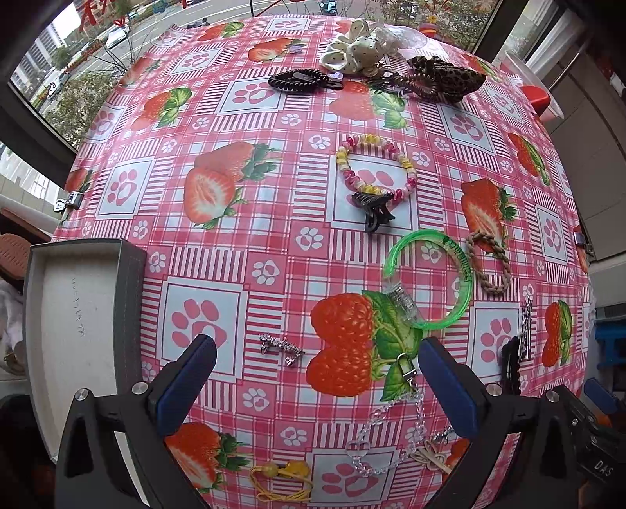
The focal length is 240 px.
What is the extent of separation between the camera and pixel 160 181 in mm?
188

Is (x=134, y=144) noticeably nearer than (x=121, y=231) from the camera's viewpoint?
No

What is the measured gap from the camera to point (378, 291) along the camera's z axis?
0.172m

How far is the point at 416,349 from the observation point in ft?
0.540

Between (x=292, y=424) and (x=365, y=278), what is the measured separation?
0.122m

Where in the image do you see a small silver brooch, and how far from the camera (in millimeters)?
(282, 345), 162 millimeters

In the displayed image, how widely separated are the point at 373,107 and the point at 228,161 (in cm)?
16.0

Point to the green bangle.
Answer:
(430, 274)

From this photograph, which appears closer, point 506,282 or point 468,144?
point 506,282

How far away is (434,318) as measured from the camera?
17.0 cm

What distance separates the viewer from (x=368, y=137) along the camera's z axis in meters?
0.194

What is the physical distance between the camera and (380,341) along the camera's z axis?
165 millimetres

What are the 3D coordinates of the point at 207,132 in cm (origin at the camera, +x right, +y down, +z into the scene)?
(-11.0, -13.7, 19.9)

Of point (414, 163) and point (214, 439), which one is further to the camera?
point (414, 163)

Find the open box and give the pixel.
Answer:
(71, 321)

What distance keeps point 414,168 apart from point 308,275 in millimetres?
132

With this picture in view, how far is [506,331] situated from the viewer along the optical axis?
16.7cm

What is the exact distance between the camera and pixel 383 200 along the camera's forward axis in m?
0.150

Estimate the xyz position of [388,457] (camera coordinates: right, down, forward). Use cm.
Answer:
(6.0, 15.5, 14.5)

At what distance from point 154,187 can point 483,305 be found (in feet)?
1.056
